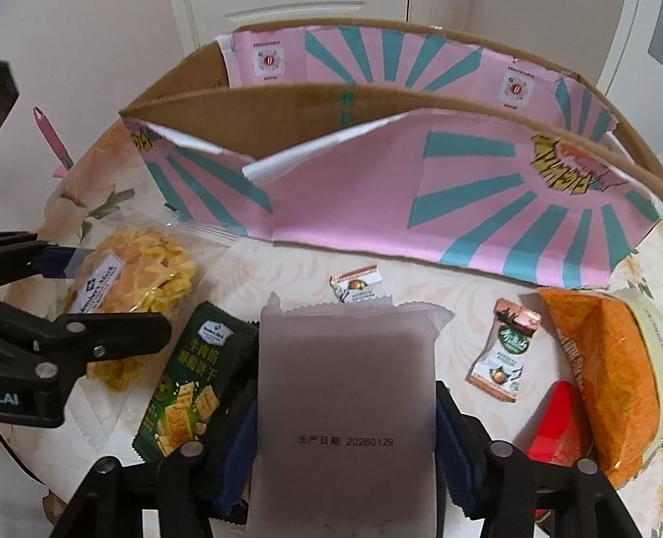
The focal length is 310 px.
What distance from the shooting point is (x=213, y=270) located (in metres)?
0.188

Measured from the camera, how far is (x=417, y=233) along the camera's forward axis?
0.169 meters

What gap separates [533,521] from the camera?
38mm

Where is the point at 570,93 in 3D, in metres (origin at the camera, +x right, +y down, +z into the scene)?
(0.209, -0.169, 0.185)

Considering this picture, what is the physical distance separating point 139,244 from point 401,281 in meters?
0.144

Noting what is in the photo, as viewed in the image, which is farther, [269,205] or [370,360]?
[269,205]

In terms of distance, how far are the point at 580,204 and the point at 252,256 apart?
0.189 metres

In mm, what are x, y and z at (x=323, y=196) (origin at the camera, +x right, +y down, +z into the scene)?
(-4, -37, 157)

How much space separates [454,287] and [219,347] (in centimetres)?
13.2

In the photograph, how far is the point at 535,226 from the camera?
14.1 centimetres

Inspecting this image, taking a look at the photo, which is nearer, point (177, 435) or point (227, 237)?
point (177, 435)

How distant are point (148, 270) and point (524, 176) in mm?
177

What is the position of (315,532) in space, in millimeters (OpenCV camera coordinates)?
(-6, 80, 71)

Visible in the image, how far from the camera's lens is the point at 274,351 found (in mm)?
104

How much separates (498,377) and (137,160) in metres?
0.373

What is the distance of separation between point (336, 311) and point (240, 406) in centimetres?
4.7

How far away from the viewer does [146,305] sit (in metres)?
0.121

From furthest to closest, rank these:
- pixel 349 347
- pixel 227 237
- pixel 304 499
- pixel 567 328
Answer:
pixel 227 237
pixel 567 328
pixel 349 347
pixel 304 499

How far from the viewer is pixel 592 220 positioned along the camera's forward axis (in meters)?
0.122

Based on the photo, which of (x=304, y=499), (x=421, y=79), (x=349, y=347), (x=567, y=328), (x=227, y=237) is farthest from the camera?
(x=421, y=79)

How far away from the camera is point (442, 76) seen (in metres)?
0.223

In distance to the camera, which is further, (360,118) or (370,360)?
(360,118)

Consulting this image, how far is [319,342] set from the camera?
0.103m
